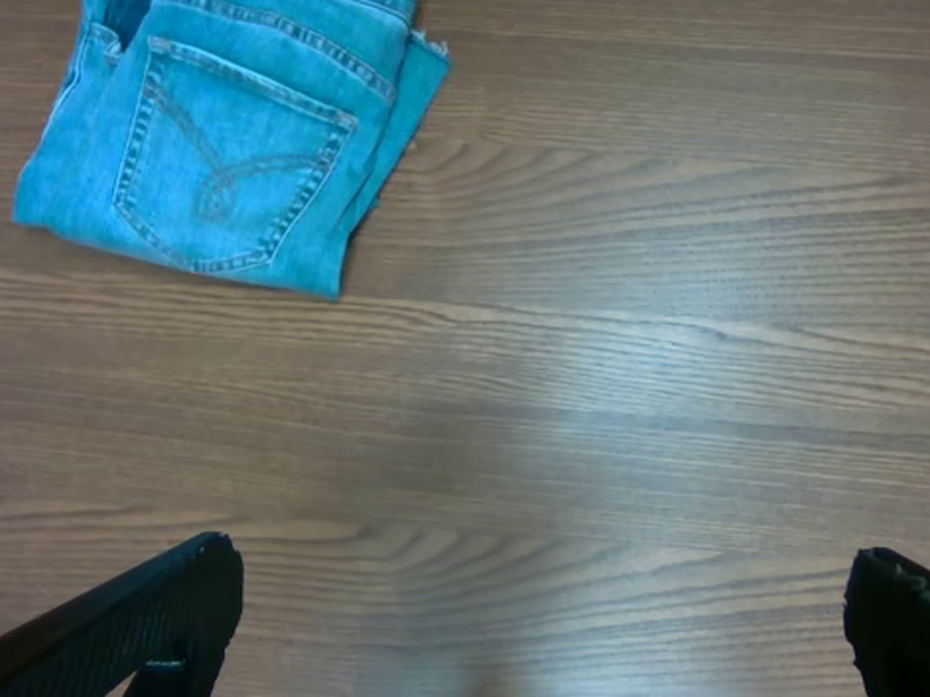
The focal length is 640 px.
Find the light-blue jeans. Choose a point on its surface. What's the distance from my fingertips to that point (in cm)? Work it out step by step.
Where the fingertips would meet: at (541, 570), depth ≈ 9.5 cm
Light-blue jeans: at (221, 134), depth ≈ 41.9 cm
Forward = object depth − fingertip depth = 41.9 − 9.5 = 32.4 cm
Right of the fingertips ≈ -21.4 cm
Down from the fingertips ≈ -17.2 cm
Straight-line distance = √(forward² + right² + down²) = √(32.4² + (-21.4)² + (-17.2)²) = 42.5 cm
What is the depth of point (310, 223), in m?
0.427
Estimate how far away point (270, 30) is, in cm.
42.1
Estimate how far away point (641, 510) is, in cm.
45.1
